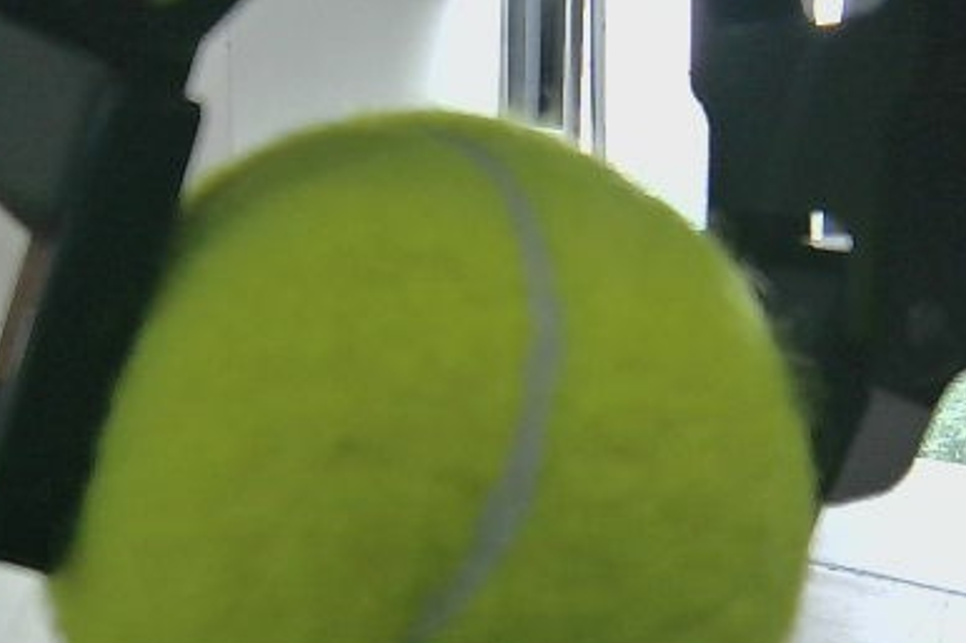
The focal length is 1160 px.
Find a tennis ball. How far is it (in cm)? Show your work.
Position in the image: (424, 589)
Edge pixels: (112, 401), (787, 626)
Span in the image = √((787 - 112)² + (626 - 401)²) = 712 px
Physical span ≈ 7.4 cm
Distance = focal length · physical span / span in the image = 1160 · 7.4 / 712 = 12.1 cm
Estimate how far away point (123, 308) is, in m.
0.115
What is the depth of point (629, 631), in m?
0.116
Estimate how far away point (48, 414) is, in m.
0.118
